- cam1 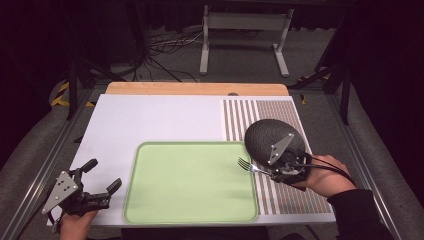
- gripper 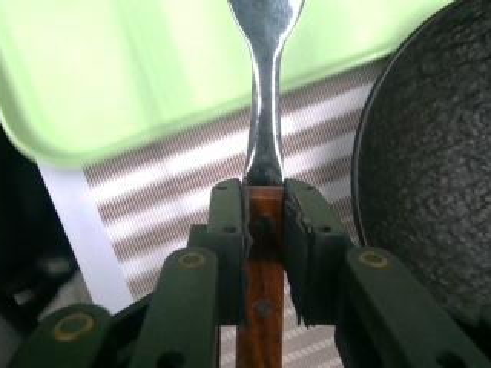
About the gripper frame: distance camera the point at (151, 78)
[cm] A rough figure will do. About 18cm.
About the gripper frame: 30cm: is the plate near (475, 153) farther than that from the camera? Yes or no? No.
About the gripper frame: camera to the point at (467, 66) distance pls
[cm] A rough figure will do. About 19cm.
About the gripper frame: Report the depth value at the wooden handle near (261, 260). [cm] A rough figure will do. About 9cm.
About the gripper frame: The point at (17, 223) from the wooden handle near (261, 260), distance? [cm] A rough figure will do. About 16cm.
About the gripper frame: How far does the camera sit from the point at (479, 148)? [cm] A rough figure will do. About 19cm.
